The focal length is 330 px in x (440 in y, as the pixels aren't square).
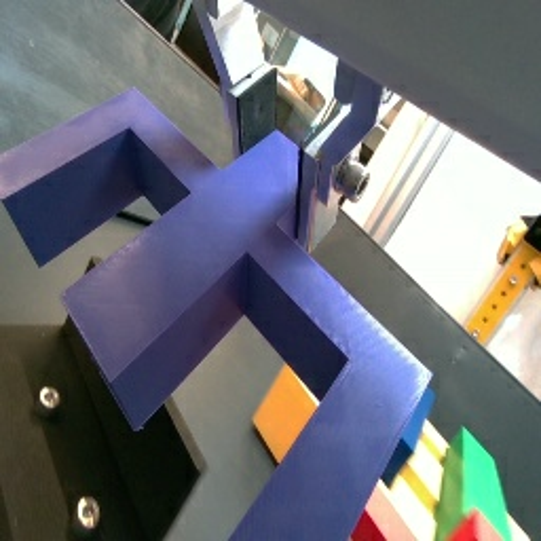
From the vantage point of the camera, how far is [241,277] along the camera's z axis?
0.390 ft

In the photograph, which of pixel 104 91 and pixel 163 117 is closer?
pixel 163 117

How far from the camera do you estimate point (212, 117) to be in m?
0.538

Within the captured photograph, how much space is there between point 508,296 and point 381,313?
18.9cm

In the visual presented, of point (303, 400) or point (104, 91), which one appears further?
point (104, 91)

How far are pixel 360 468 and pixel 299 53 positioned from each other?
3.635 metres

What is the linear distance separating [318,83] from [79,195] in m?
3.337

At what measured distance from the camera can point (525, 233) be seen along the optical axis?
489mm

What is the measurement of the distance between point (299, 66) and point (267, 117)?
3.456 meters

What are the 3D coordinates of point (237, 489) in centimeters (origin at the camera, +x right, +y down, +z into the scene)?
(-1.8, 11.1, 22.1)

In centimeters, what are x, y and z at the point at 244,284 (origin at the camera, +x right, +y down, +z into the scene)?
(-0.8, 0.4, 12.1)

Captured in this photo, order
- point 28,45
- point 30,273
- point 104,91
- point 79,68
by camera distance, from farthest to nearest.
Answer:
point 104,91 > point 79,68 > point 28,45 > point 30,273

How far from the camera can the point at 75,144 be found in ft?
0.442

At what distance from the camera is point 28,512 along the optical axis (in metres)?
0.134

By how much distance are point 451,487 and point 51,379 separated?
30.0 cm

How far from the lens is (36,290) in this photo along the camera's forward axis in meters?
0.226

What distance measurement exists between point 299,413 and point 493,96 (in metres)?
0.222

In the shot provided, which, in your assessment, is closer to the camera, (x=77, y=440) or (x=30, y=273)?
(x=77, y=440)

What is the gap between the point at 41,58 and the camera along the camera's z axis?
0.313 meters

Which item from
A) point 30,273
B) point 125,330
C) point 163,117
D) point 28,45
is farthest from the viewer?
point 28,45

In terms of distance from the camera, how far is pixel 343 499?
0.259 ft

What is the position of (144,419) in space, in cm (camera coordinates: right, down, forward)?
(-4.0, 3.8, 11.0)

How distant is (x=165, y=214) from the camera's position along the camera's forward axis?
0.389 ft
